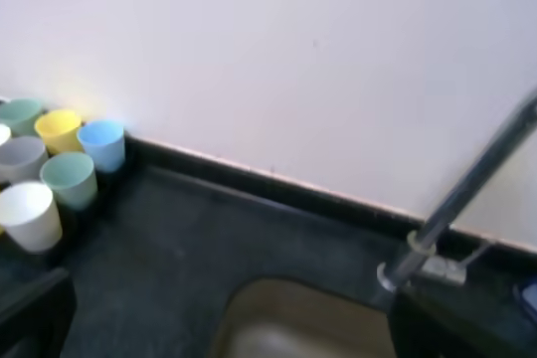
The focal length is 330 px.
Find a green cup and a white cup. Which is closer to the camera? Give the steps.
Green cup: pixel (16, 113), depth: about 61.3 cm
White cup: pixel (25, 212), depth: about 45.4 cm
Compare the depths: 45.4 < 61.3
Closer: white cup
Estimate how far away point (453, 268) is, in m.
0.444
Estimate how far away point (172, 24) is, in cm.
45.9
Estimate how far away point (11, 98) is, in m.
0.677
